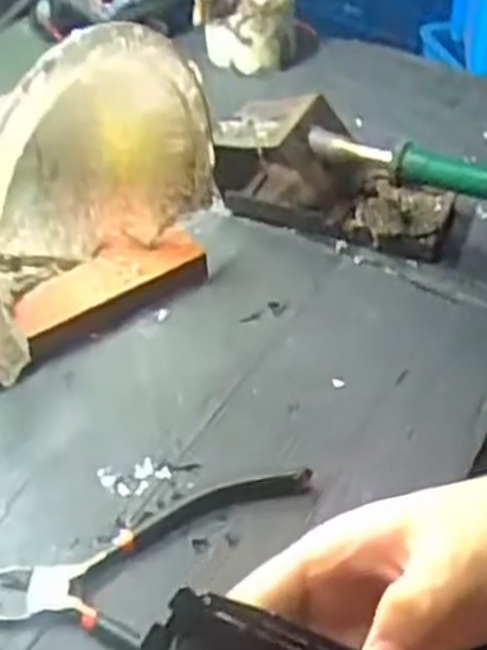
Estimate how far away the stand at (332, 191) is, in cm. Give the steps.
Edge pixels: (214, 140), (456, 203)
True span ~ 17.6 cm
Span in the image = sqrt((456 - 214)**2 + (203 - 140)**2) = 250 px
Focal length ~ 940 px
Distance = focal length * true span / span in the image = 940 * 17.6 / 250 = 66.2 cm
